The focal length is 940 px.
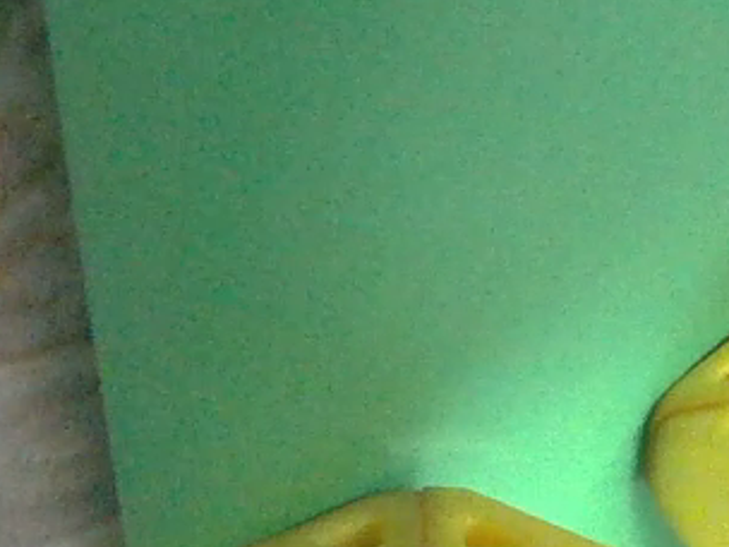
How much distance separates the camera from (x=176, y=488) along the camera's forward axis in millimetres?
80

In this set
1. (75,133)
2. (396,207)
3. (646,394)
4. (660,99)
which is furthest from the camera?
(646,394)

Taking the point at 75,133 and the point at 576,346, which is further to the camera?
the point at 576,346

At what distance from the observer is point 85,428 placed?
0.242 ft

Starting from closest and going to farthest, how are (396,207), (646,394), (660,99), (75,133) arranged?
(75,133) → (396,207) → (660,99) → (646,394)

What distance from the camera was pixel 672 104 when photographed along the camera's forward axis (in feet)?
0.348

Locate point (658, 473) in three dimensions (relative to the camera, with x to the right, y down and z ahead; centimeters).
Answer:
(4.0, 2.7, 12.9)

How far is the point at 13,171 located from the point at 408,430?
0.049 m

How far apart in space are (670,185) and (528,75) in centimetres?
3.3

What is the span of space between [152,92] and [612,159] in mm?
56

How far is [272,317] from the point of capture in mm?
80

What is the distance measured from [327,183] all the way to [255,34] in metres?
0.015

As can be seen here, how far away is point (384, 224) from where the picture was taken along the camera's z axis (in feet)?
0.275

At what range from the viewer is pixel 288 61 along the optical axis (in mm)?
71

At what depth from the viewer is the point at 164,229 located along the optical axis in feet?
0.230

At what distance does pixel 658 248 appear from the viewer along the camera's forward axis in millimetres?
115

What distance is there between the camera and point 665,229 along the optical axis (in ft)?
0.376

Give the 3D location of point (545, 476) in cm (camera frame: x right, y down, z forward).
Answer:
(2.2, 2.5, 11.7)

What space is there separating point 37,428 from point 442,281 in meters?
0.039

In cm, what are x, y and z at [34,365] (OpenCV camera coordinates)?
(-2.4, 0.7, 6.9)

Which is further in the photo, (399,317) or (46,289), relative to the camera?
(399,317)

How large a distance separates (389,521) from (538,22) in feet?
0.156
